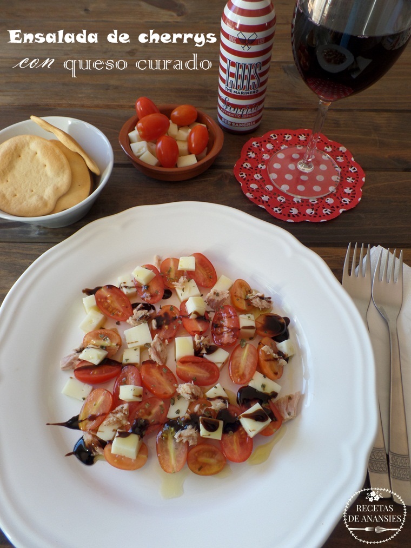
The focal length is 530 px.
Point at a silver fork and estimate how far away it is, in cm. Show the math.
Position in the image: (362, 304)
Endpoints: (356, 243), (384, 497)
Apparent span = √((384 - 356)² + (497 - 243)²) = 256 px
Real span ≈ 19.2 cm
Depth = focal length × real span / apparent span = 530 × 19.2 / 256 = 39.8 cm
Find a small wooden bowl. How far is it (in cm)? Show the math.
Position in the image: (175, 171)
Endpoints: (124, 151), (221, 147)
Apparent span = √((221 - 124)² + (151 - 147)²) = 97 px
Real span ≈ 8.8 cm
Depth = focal length × real span / apparent span = 530 × 8.8 / 97 = 48.1 cm
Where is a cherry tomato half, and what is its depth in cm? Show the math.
Position in the image: (170, 450)
Endpoints: (164, 424), (175, 471)
Apparent span = √((175 - 164)² + (471 - 424)²) = 48 px
Real span ≈ 3.2 cm
Depth = focal length × real span / apparent span = 530 × 3.2 / 48 = 35.3 cm
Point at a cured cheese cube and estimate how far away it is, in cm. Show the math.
Position in the image: (264, 384)
Endpoints: (251, 378), (279, 390)
Apparent span = √((279 - 251)² + (390 - 378)²) = 30 px
Real span ≈ 2.1 cm
Depth = focal length × real span / apparent span = 530 × 2.1 / 30 = 37.1 cm
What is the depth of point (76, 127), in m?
0.474
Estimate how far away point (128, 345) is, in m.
0.390
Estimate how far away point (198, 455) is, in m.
0.350
